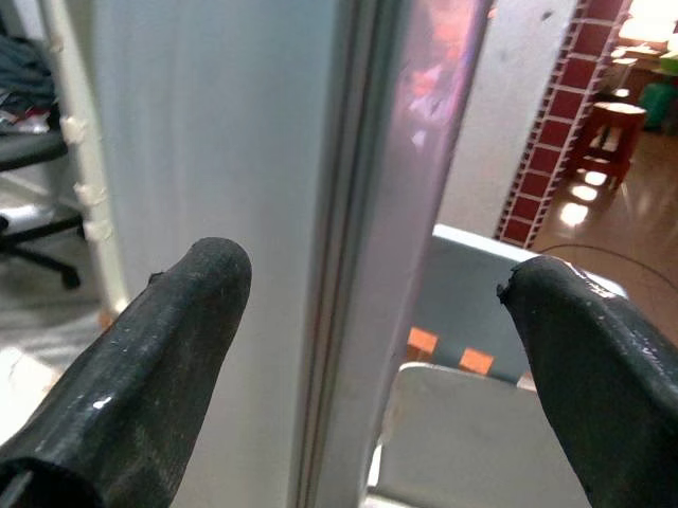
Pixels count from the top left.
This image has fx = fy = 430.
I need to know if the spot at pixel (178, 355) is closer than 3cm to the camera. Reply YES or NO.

NO

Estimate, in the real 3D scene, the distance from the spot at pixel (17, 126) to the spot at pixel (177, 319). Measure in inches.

Around 52.3in

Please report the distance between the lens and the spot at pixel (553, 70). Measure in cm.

Around 68.7cm

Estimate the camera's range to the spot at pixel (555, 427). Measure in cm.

Around 8.1cm

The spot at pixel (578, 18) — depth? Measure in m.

Around 0.633m

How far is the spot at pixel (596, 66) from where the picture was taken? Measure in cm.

Around 64.2cm

